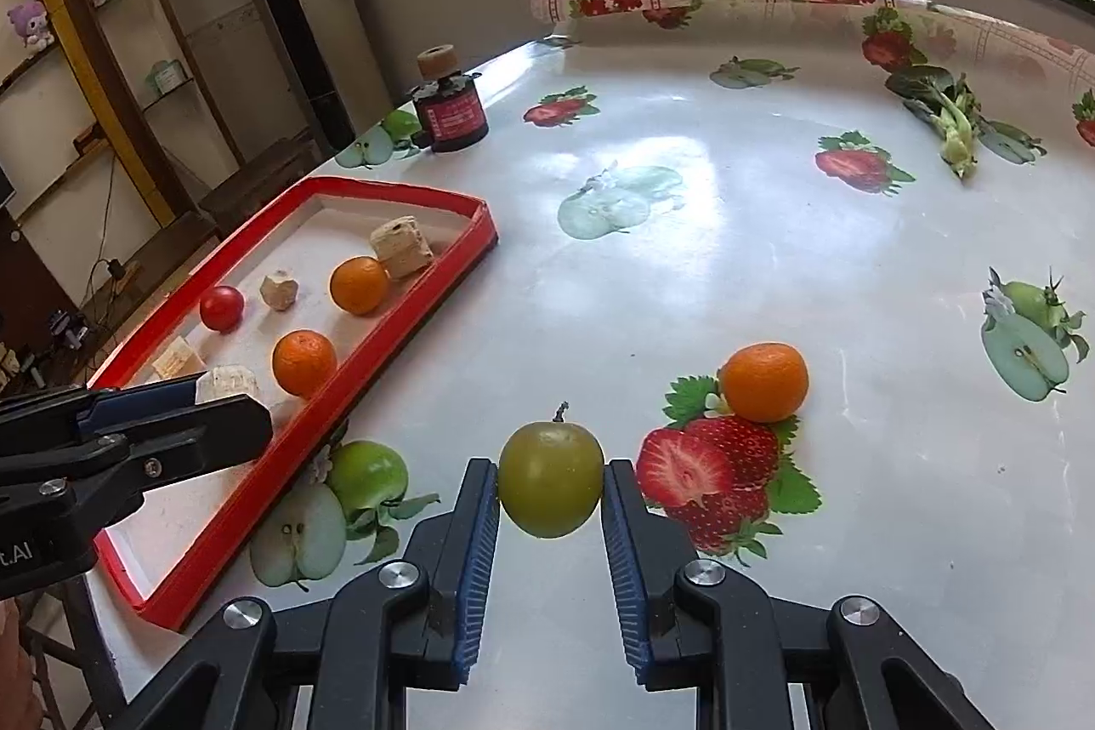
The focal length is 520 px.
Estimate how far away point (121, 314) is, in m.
1.328
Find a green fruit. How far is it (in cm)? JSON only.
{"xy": [548, 462], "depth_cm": 11.5}
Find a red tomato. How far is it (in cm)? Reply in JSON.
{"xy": [223, 305], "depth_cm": 30.8}
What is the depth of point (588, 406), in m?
0.227
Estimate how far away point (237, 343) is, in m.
0.308
